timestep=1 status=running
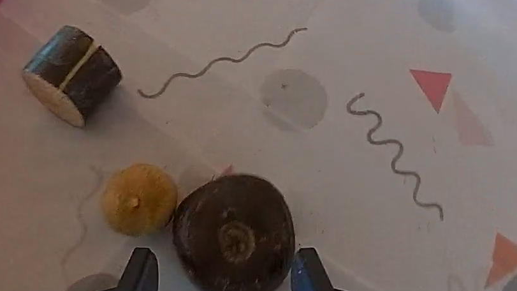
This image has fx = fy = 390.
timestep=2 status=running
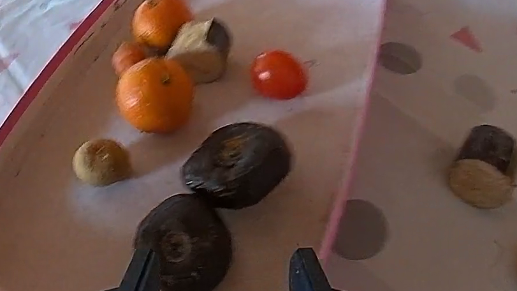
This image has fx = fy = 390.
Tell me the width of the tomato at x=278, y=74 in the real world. 3.0 cm, roughly.
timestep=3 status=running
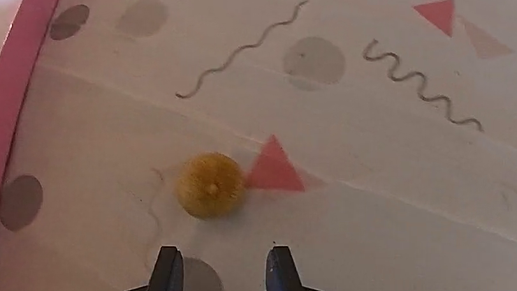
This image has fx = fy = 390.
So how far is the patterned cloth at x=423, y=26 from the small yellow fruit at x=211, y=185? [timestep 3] Close to 13.7 cm.
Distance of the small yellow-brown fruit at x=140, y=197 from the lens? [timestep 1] I'd say 13.1 cm.
